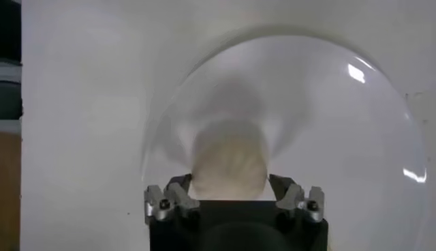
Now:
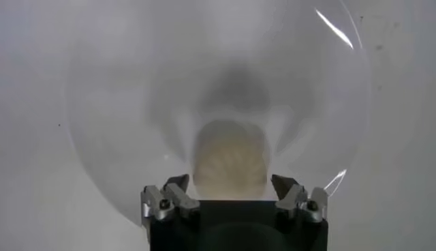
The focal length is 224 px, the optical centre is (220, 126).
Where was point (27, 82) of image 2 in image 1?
[101, 174]
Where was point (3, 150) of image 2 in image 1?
[78, 240]
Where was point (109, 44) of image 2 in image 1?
[180, 139]
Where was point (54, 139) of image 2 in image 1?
[125, 227]
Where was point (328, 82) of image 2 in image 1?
[382, 160]
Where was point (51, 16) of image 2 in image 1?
[124, 111]
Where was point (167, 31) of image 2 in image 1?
[233, 122]
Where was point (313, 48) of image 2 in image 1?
[366, 129]
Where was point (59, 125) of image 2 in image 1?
[130, 213]
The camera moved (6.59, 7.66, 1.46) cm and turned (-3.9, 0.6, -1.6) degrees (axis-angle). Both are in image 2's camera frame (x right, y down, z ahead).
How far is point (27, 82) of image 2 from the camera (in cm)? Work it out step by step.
Match in image 1: (101, 174)
Lens distortion: small
Without the rotation = (101, 174) rotated by (3.9, -0.6, 1.6) degrees = (98, 155)
Disparity in y = 155 - 82 = 73 px
Pixels from centre = 155 - 126 = 29 px
Depth = (focal length * move down - pixels from centre * move ahead) / disparity = (224 * 7.66 - 29 * 1.46) / 73 = (1715.84 - 42.34) / 73 = 1673.5 / 73 = 22.9 cm
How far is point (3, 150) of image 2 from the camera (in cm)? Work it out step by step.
Match in image 1: (78, 240)
Lens distortion: small
Without the rotation = (78, 240) rotated by (3.9, -0.6, 1.6) degrees = (76, 218)
Disparity in x = 76 - 3 = 73 px
Pixels from centre = 76 - 220 = -144 px
Depth = (focal length * move right - pixels from centre * move ahead) / disparity = (224 * 6.59 - (-144) * 1.46) / 73 = (1476.16 - (-210.24)) / 73 = 1686.4 / 73 = 23.1 cm
